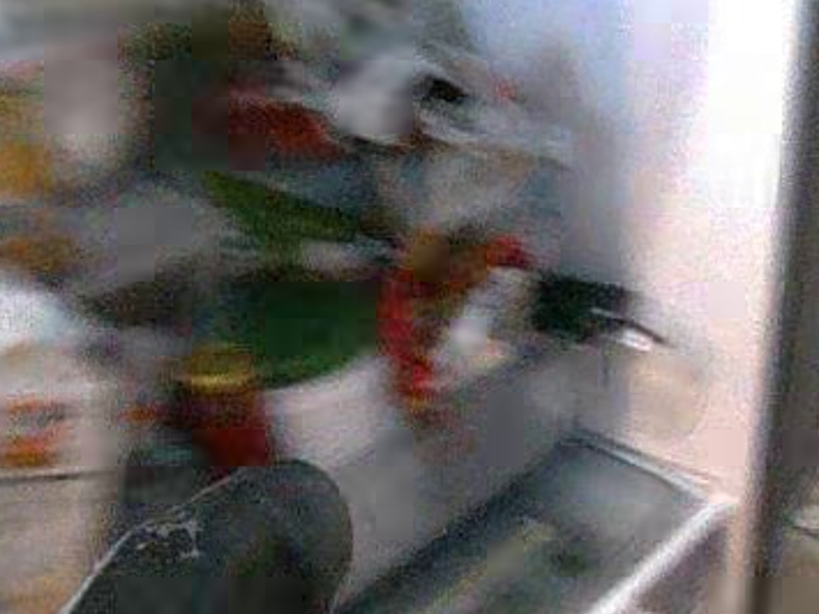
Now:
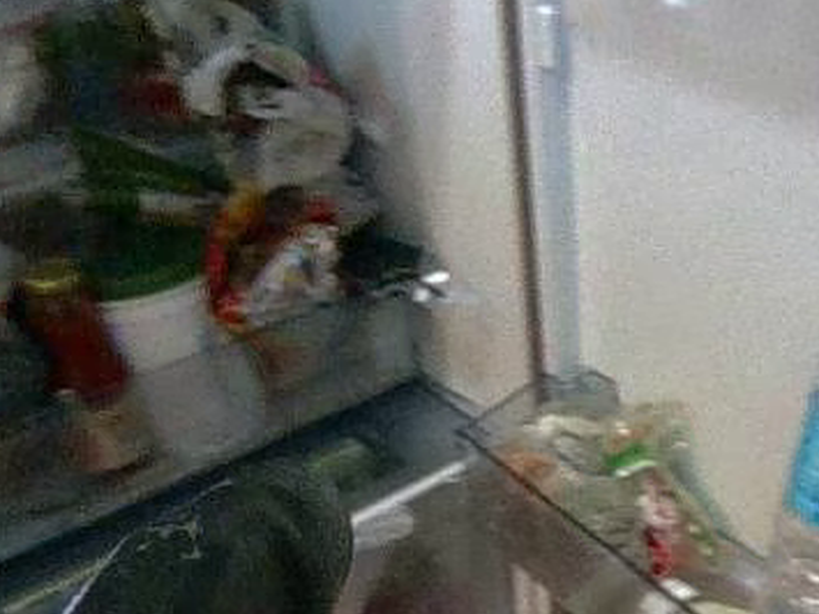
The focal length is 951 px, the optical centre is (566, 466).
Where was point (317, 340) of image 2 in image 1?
[502, 409]
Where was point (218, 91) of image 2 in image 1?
[389, 112]
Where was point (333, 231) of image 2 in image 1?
[521, 275]
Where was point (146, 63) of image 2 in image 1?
[259, 78]
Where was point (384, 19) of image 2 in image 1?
[594, 12]
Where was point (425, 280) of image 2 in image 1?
[638, 325]
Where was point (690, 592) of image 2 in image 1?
out of view
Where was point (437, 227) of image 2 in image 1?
[649, 261]
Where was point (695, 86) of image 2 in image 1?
out of view
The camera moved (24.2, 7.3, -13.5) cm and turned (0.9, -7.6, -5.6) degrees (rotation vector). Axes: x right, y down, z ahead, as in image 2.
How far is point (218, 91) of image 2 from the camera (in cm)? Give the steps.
Match in image 1: (389, 112)
Lens distortion: small
Corrected for the turn = (389, 112) rotated by (-0.9, 7.6, 5.6) degrees = (551, 124)
Shift in x = 551 - 218 = 333 px
Pixels from centre = 551 - 566 = -15 px
Depth = (focal length · move right - pixels from centre · move ahead) / shift = (951 · 24.2 - (-15) · (-13.5)) / 333 = (23014.2 - 202.5) / 333 = 22811.7 / 333 = 68.5 cm
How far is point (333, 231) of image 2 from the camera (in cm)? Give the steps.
Match in image 1: (521, 275)
Lens distortion: small
Corrected for the turn = (521, 275) rotated by (-0.9, 7.6, 5.6) degrees = (665, 292)
Shift in x = 665 - 333 = 332 px
Pixels from centre = 665 - 566 = 99 px
Depth = (focal length · move right - pixels from centre · move ahead) / shift = (951 · 24.2 - 99 · (-13.5)) / 332 = (23014.2 - (-1336.5)) / 332 = 24350.7 / 332 = 73.3 cm
